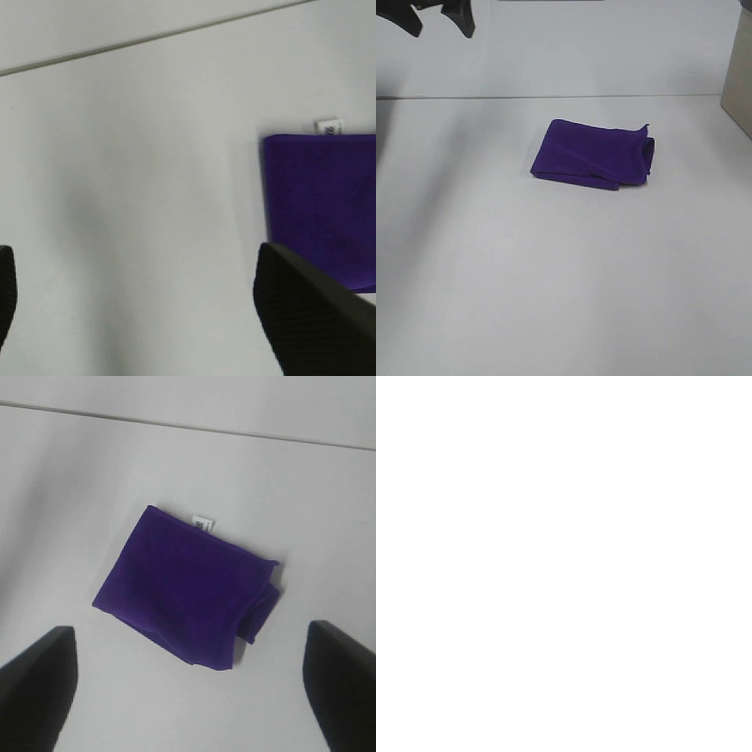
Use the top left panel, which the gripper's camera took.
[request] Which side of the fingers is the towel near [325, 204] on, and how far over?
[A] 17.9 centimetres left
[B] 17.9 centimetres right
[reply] B
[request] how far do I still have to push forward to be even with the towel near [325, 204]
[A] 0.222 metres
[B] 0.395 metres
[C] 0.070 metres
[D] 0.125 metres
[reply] A
